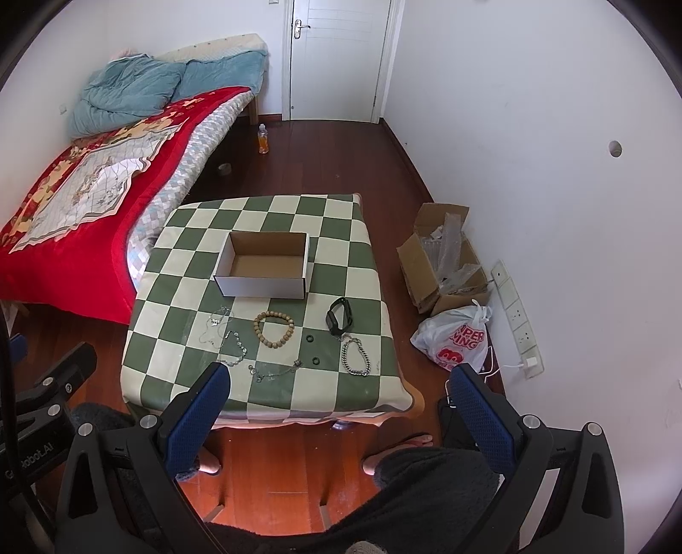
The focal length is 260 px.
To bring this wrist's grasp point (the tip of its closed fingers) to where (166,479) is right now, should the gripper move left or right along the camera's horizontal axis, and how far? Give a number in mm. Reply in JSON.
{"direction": "left", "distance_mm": 43}

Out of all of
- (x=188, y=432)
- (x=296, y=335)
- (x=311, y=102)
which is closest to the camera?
(x=188, y=432)

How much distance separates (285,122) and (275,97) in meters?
0.27

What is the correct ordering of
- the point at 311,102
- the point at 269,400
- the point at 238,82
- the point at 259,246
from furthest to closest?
the point at 311,102 → the point at 238,82 → the point at 259,246 → the point at 269,400

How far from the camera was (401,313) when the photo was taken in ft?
3.36

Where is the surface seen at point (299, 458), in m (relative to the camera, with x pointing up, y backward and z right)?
(-0.525, -0.693, -0.122)

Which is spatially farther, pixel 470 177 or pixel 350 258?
pixel 470 177

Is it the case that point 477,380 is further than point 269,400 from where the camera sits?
No

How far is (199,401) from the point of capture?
7.8 centimetres

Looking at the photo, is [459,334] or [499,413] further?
[459,334]

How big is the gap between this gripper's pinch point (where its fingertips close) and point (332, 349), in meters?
0.34

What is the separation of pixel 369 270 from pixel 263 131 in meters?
1.53

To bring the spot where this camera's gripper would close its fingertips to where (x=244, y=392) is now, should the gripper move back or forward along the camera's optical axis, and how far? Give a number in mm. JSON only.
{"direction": "forward", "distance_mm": 276}

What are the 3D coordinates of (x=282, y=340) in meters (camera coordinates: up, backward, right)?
(-0.092, -0.462, -0.101)

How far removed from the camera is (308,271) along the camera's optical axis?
1.837ft

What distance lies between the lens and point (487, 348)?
31.90 inches

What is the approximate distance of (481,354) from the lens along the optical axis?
31.10 inches

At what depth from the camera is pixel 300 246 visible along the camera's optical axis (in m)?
0.56

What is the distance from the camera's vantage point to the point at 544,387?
583 millimetres

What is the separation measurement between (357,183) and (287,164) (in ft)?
1.63

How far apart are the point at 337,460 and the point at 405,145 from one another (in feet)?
6.33

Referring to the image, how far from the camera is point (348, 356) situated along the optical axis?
0.46m

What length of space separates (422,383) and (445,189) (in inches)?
37.42

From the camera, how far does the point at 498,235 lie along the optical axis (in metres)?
0.84

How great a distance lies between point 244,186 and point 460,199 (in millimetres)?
1197

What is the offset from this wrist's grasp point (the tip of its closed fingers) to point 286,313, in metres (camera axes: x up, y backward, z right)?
(-0.009, -0.370, -0.102)

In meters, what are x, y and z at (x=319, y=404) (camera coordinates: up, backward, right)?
(-0.191, -0.411, -0.033)
